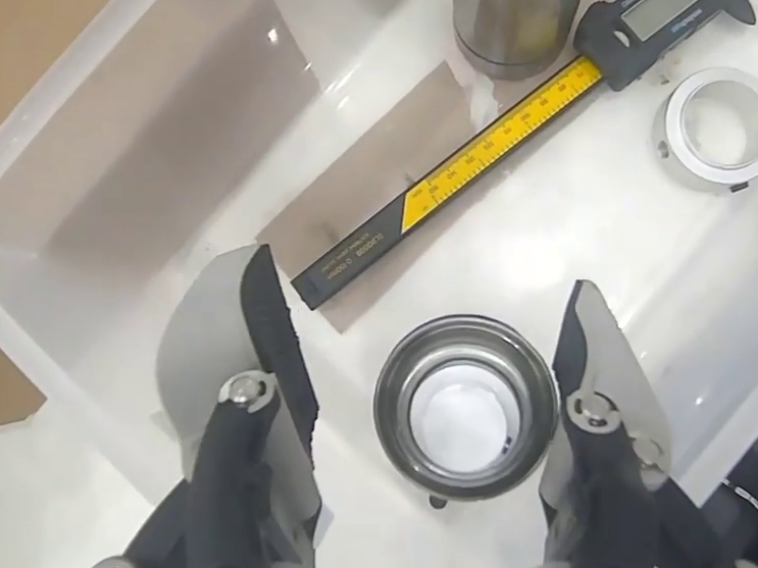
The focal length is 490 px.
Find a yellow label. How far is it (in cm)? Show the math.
Pixel: (579, 73)
Edge pixels: (403, 214), (593, 64)
Apparent size = sqrt((593 - 403)**2 + (214 - 64)**2) = 242 px
Real size ~ 10.4 cm
Distance = focal length * real size / apparent size = 490 * 10.4 / 242 = 21.1 cm
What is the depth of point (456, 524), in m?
0.201
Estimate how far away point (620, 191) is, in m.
0.209
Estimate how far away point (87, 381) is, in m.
0.127
